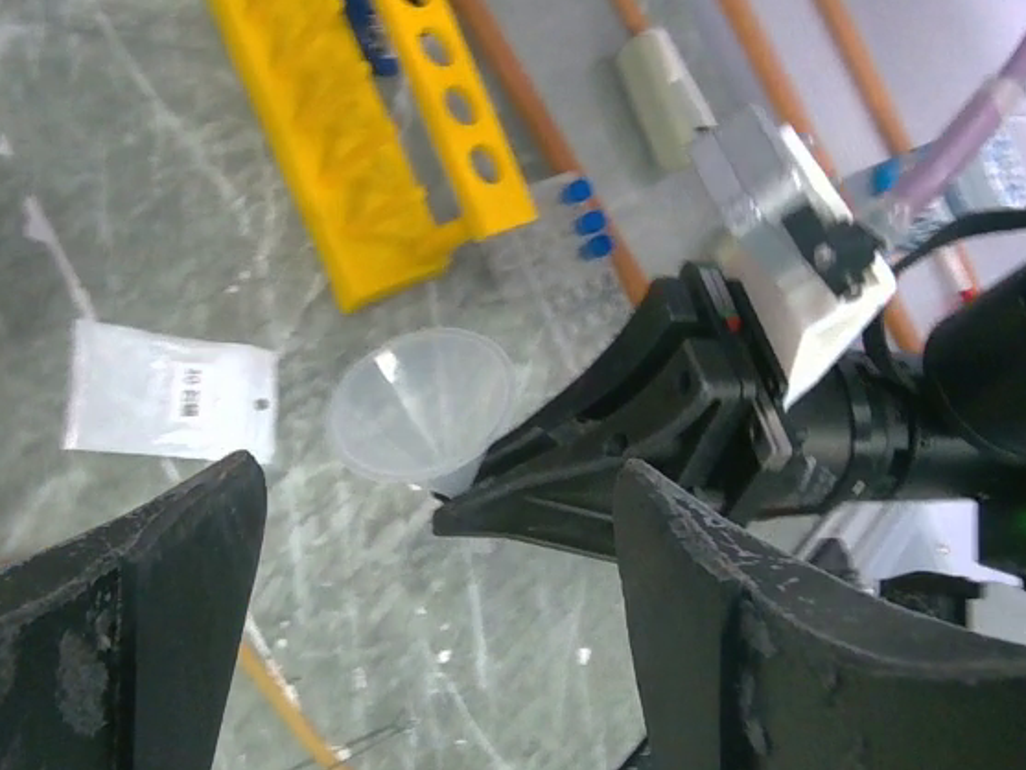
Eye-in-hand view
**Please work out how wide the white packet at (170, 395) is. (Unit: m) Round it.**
roughly 0.06 meters

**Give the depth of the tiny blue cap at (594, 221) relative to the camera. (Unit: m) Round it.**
Depth: 0.46 meters.

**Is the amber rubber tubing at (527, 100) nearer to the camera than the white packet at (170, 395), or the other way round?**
The nearer one is the white packet.

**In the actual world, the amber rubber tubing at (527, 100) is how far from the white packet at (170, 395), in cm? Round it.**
About 31 centimeters apart.

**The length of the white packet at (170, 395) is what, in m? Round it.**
0.09 meters, roughly.

